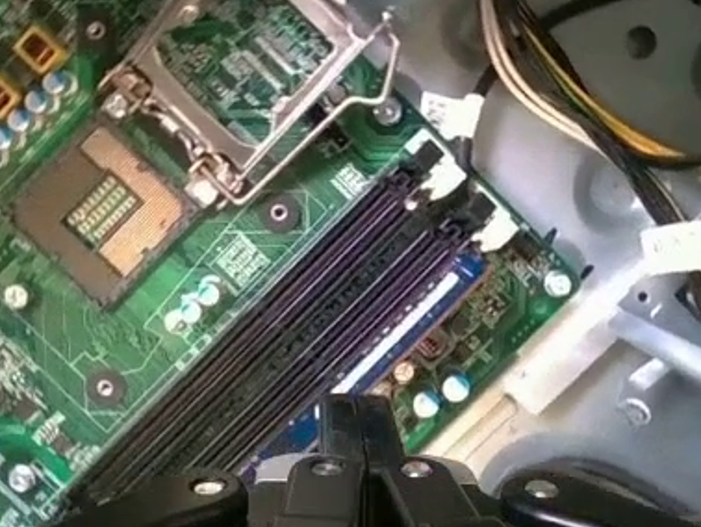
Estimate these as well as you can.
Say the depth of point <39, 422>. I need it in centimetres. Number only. 22.1
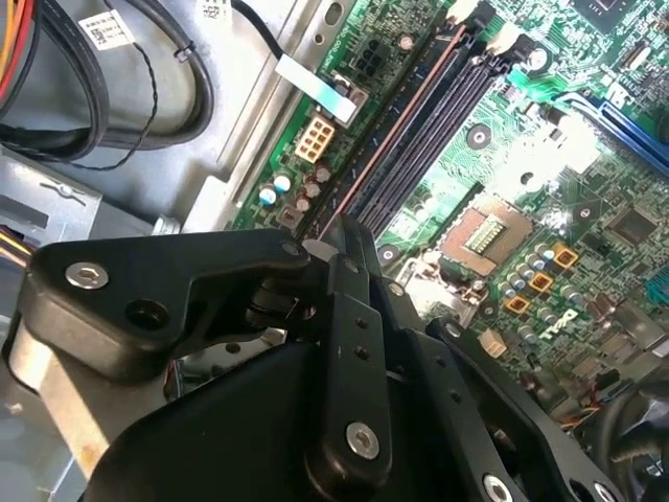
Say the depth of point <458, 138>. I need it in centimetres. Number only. 19.6
